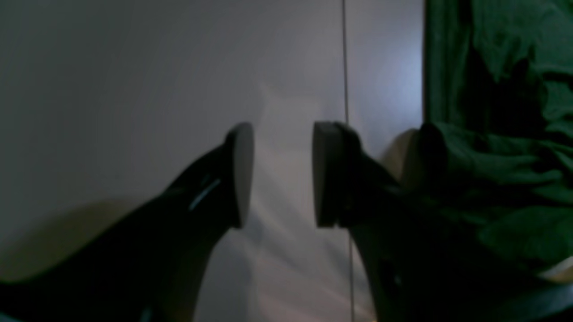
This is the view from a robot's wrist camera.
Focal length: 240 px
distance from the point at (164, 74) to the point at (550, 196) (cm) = 31.1
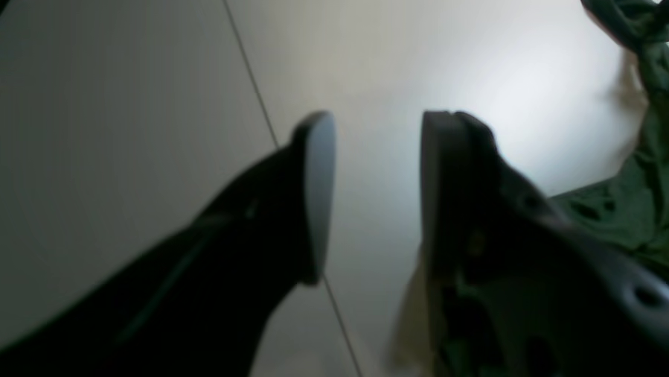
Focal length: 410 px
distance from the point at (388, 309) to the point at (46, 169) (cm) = 23.0
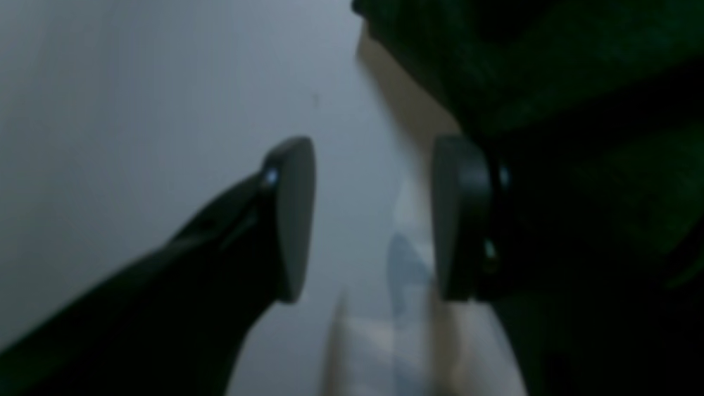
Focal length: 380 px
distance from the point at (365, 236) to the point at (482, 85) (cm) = 7.0
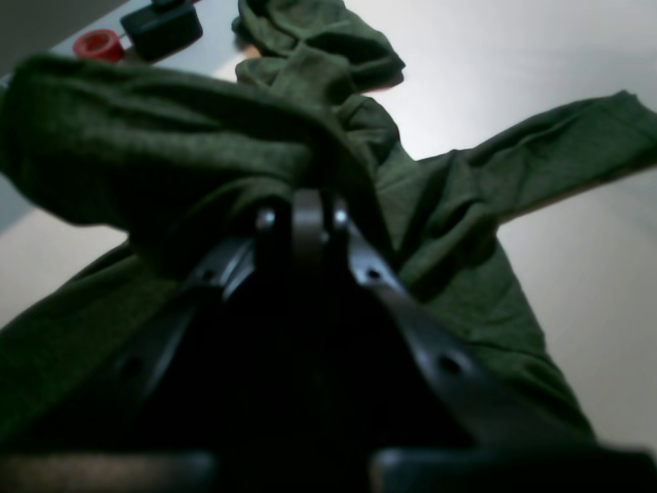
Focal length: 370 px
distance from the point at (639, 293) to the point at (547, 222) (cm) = 5.3
